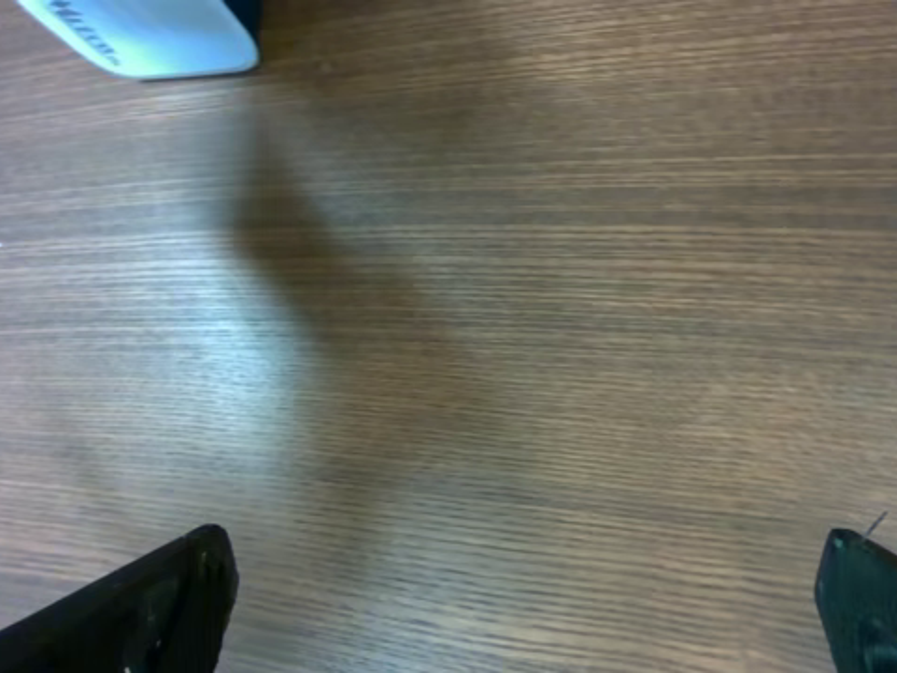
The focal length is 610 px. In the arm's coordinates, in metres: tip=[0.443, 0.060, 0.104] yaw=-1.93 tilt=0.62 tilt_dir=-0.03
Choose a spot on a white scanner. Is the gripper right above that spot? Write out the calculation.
White scanner: at (141, 34)
Going straight down, the gripper lands at: (602, 488)
Gap right in the picture ≈ -0.182 m
Gap up in the picture ≈ 0.175 m
Picture right, in the arm's axes = (cos(yaw), sin(yaw)) = (cos(-1.93), sin(-1.93)) = (-0.352, -0.936)
Picture up, in the arm's axes = (-sin(yaw), cos(yaw)) = (0.936, -0.352)
Move = gap right * picture right + gap up * picture up = -0.182 * (-0.352, -0.936) + 0.175 * (0.936, -0.352) = (0.228, 0.109) m
Goal = tip + move = (0.443, 0.060) + (0.228, 0.109) = (0.671, 0.169) m
Distance to move = sqrt(0.228^2 + 0.109^2) = 0.253 m
Lined up (within 0.02 m)? 0.253 >= 0.02, so no
